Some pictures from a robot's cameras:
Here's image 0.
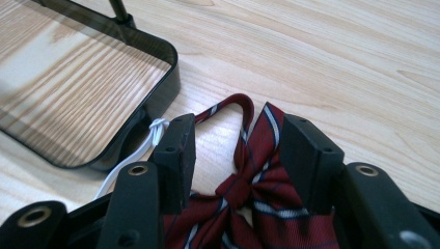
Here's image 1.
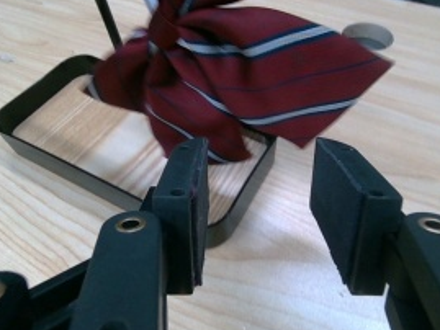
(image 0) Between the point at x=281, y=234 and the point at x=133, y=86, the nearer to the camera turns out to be the point at x=281, y=234.
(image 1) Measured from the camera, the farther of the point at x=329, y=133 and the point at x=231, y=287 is the point at x=329, y=133.
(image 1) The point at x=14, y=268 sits 224 millimetres from the camera.
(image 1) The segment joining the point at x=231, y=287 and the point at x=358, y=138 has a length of 147 millimetres.
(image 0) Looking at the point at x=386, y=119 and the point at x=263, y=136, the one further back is the point at x=386, y=119.
